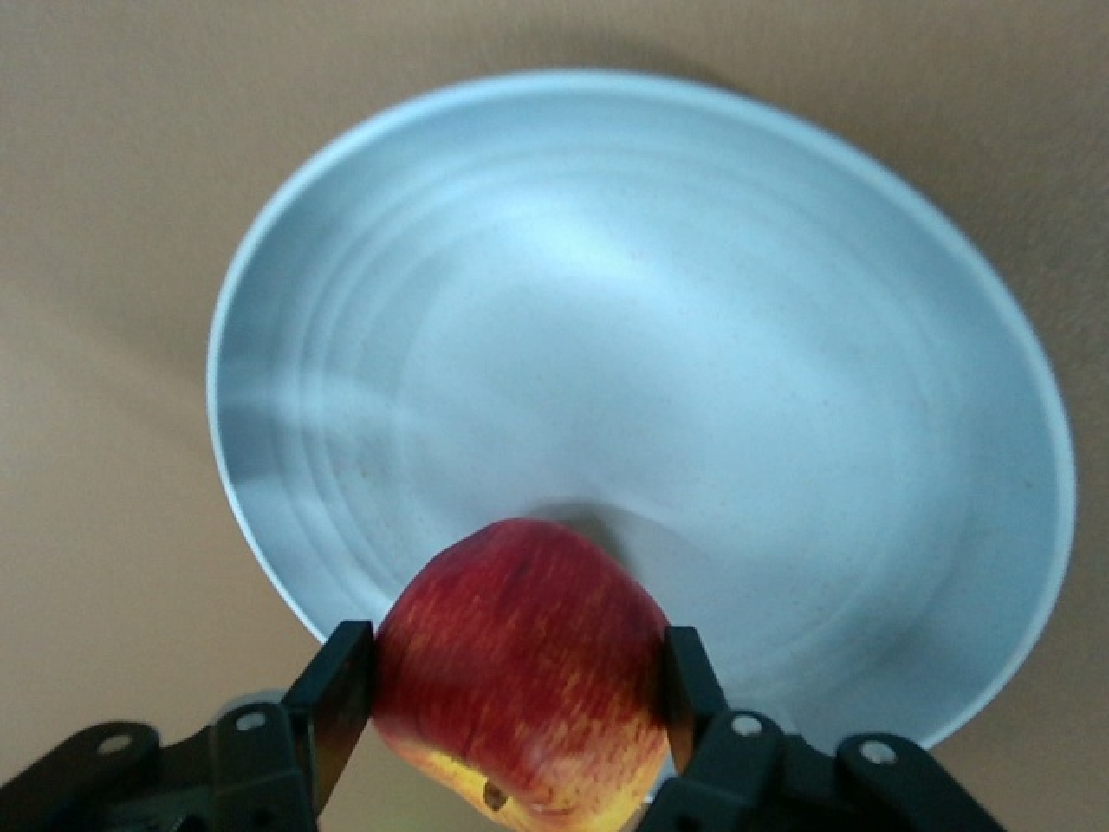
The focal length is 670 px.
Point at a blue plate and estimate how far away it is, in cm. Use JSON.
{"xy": [659, 330], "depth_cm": 15.5}
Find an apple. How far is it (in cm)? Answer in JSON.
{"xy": [520, 668], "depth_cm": 12.9}
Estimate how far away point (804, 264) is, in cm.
13.6
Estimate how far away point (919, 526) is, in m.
0.155
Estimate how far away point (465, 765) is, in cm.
13.2
